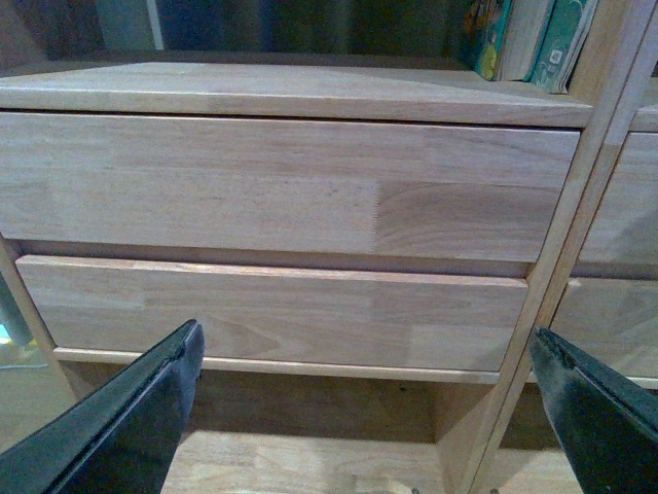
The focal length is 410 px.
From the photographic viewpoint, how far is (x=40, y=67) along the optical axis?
44.9cm

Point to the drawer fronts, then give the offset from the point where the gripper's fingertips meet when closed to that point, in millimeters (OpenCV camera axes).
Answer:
(288,184), offset (-46, -85, 281)

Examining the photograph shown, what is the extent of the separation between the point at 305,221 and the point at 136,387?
33.6cm

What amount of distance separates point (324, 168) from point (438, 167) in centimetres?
10.2

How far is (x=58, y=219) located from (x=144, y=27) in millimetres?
424

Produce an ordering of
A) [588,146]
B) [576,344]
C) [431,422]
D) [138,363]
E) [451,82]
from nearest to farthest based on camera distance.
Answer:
[138,363] → [588,146] → [451,82] → [576,344] → [431,422]

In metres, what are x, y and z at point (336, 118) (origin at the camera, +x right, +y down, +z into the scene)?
(0.007, -0.115, 0.352)

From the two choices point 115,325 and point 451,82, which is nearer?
point 451,82

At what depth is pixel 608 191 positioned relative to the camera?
1.232 ft

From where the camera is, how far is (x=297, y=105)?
1.131 feet

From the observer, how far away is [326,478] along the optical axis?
0.77 m

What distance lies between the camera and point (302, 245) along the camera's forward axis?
42.1 centimetres

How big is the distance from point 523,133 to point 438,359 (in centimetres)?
28.2

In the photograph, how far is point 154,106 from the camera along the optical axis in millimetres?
352

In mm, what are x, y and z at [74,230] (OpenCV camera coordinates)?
(-267, -24, 428)

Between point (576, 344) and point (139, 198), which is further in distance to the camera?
point (576, 344)

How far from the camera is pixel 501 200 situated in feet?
1.25

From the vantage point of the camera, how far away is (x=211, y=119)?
0.35 m
